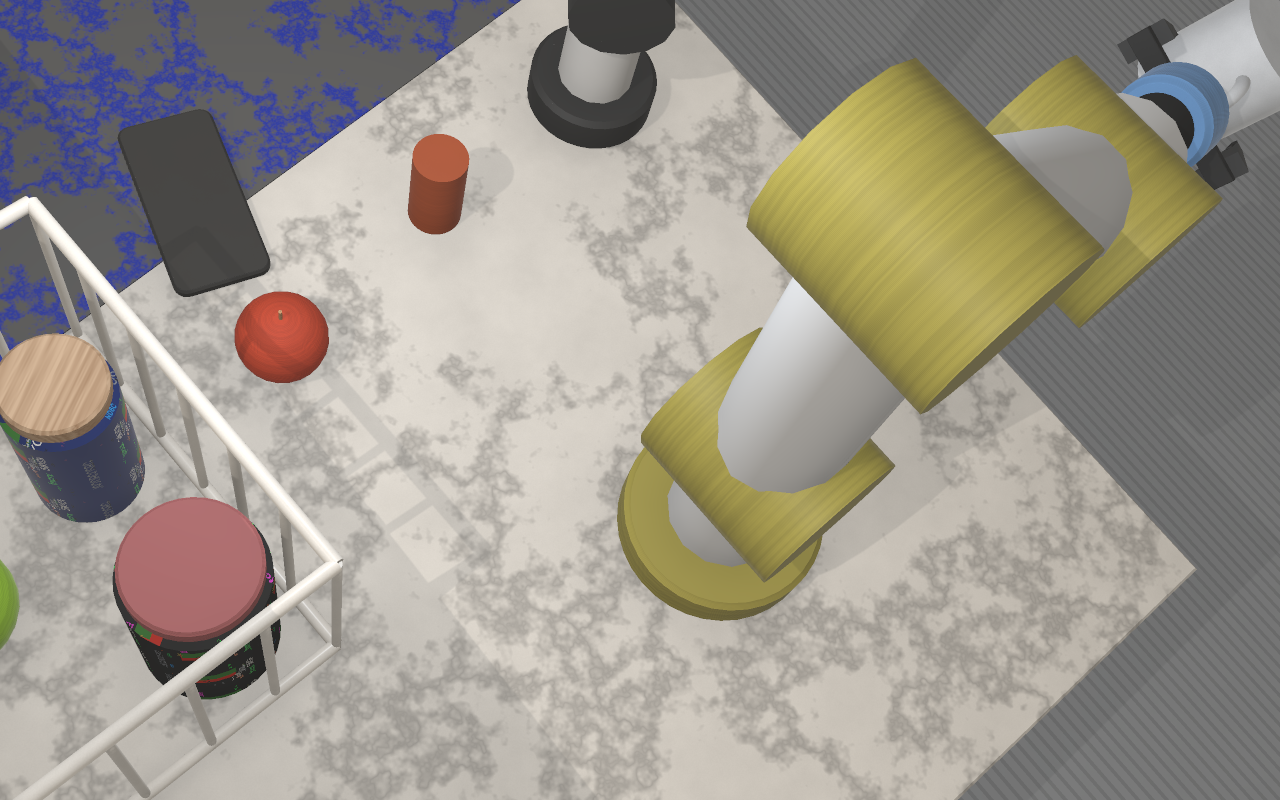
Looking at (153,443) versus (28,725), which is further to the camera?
(153,443)

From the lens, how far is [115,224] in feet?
3.441

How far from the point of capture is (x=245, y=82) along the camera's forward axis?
43.88 inches

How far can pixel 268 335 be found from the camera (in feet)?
3.212

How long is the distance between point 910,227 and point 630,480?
1.423ft

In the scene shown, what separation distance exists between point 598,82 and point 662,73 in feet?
0.347

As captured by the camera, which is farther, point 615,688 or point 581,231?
point 581,231

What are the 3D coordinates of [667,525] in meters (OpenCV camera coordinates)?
(0.019, 0.085, 1.002)

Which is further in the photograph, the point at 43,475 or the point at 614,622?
the point at 614,622

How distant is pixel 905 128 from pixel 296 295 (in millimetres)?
515

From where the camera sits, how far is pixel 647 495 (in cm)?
100.8

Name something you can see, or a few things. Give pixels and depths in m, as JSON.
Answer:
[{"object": "cylinder", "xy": [437, 183], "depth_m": 1.030}, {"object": "phone", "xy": [193, 202], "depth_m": 1.058}]

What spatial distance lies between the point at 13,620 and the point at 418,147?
409 mm

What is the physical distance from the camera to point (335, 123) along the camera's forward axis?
3.659 ft

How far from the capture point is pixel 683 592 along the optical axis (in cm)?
98.6

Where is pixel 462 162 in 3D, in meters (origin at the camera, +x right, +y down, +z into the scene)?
(-0.125, -0.167, 1.038)

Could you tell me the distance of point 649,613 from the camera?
1.011 m

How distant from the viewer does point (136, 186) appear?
105.6cm
